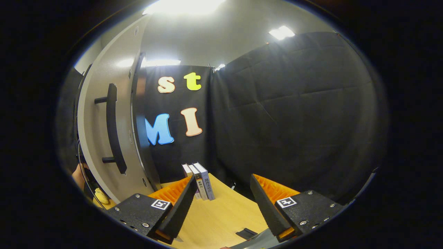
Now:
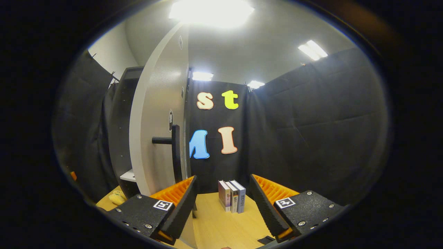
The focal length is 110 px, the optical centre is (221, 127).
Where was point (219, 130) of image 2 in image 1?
[182, 112]
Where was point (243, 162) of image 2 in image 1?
[211, 143]
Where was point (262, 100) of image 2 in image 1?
[225, 79]
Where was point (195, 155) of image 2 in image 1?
[159, 141]
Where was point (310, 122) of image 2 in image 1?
[274, 96]
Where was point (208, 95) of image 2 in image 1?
[169, 79]
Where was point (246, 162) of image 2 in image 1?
[214, 143]
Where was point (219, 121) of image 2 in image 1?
[181, 104]
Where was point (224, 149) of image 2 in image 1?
[188, 131]
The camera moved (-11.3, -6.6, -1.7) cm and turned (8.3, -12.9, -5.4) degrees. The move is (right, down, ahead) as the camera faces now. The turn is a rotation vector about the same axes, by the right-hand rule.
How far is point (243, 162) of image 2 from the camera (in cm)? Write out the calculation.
Same point in image 1: (211, 143)
Lens distortion: too large to triangulate
Depth by eye ≈ 103.9 cm
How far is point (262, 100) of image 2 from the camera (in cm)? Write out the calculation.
Same point in image 1: (225, 79)
Lens distortion: too large to triangulate
Depth by eye ≈ 107.5 cm
